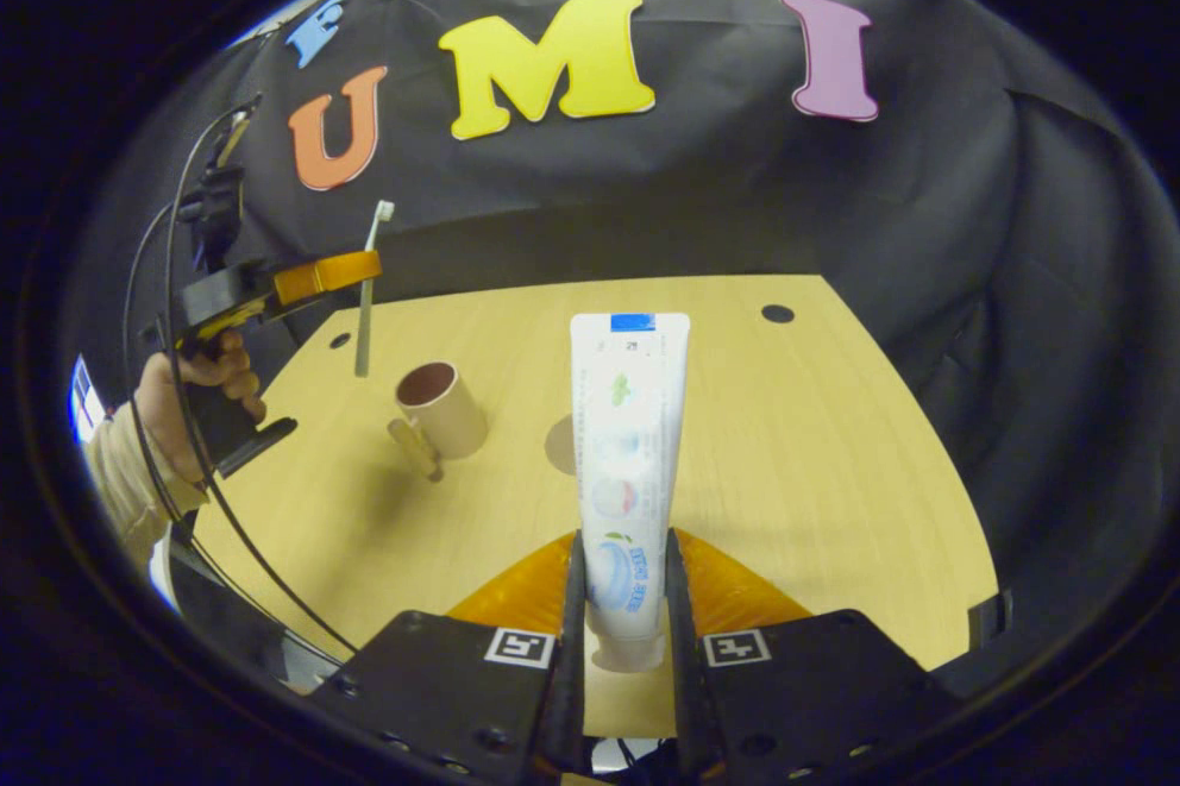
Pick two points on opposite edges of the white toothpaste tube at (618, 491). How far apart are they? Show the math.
True size ≈ 2.8 cm
Opposite edges: (578, 491), (672, 491)
Apparent size = 672 − 578 = 94 px
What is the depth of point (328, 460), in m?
0.386
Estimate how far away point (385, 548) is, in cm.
29.1
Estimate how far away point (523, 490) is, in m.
0.352
